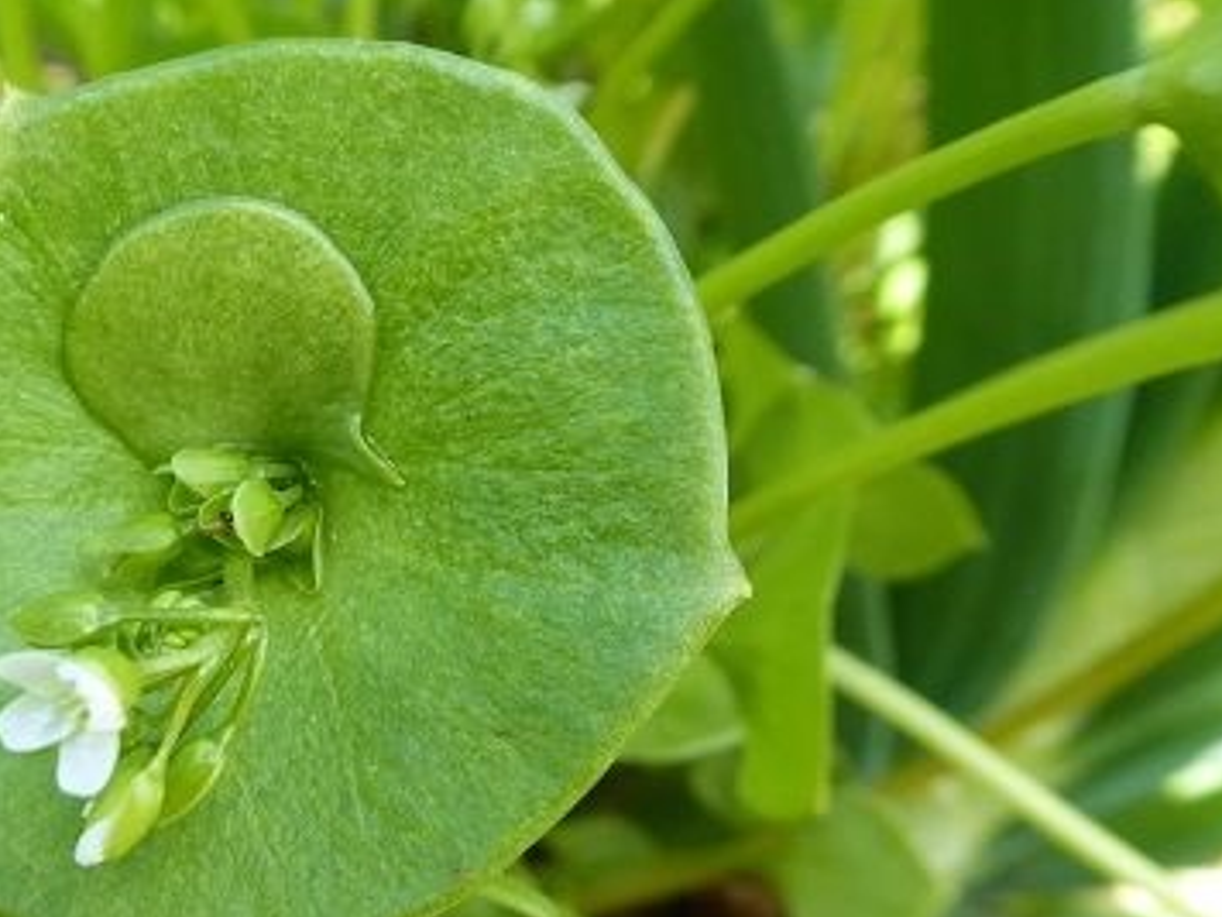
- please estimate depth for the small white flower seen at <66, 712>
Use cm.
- approx. 11.7cm
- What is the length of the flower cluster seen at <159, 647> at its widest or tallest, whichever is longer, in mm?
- approx. 18mm
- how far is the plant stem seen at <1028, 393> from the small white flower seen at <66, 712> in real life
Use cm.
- approx. 5.1cm
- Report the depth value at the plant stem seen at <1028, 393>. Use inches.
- approx. 5.4in
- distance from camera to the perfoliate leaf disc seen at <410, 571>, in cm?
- approx. 12.1cm
